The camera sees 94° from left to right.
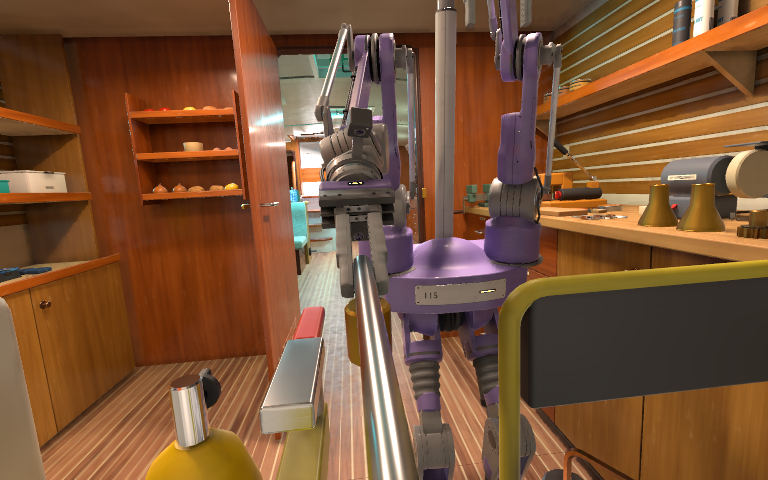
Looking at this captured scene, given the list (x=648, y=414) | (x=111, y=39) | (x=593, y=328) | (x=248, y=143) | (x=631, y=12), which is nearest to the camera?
(x=593, y=328)

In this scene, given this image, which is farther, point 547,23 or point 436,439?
point 547,23

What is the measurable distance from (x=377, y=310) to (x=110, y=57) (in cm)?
261.0

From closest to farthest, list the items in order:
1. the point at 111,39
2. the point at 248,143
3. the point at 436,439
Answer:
the point at 436,439 → the point at 248,143 → the point at 111,39

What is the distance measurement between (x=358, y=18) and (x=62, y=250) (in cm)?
214.9

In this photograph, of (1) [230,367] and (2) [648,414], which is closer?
(2) [648,414]

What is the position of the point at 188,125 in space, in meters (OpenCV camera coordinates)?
(-1.160, -0.679, 2.124)

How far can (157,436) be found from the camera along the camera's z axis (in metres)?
1.599

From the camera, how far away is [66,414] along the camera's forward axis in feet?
5.518

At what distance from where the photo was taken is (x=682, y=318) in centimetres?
41.0

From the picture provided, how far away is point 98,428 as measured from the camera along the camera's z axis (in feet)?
5.509

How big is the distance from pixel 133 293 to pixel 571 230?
243.8 cm

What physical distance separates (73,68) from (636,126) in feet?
9.797

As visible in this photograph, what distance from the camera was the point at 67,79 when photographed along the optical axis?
1.962 meters

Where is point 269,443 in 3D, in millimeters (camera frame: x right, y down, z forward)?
(-484, 861, 1515)

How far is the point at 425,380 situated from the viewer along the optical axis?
931 millimetres

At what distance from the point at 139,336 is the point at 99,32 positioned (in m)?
1.772

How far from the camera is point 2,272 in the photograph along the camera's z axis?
5.338 feet

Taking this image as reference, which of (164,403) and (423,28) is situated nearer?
(164,403)

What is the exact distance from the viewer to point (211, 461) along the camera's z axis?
0.324 meters

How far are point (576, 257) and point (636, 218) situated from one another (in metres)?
0.215

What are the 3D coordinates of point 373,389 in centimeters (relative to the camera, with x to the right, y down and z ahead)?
(-0.5, 6.7, 16.1)

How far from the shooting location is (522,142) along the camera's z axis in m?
0.878
